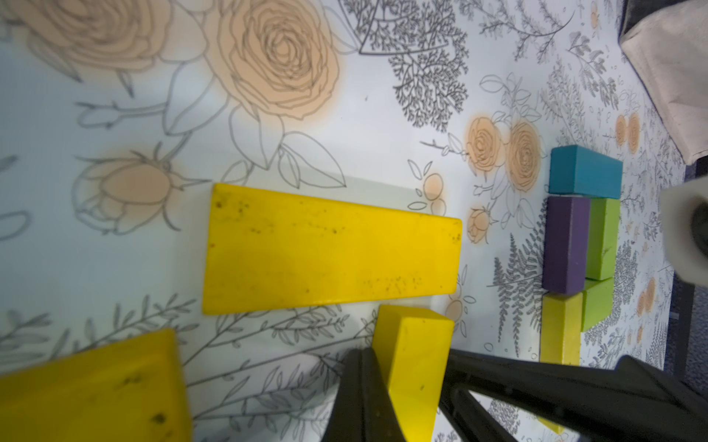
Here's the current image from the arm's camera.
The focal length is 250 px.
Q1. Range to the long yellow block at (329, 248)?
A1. 0.073 meters

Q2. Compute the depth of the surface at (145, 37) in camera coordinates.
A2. 0.061 meters

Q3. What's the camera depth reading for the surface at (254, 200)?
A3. 0.062 meters

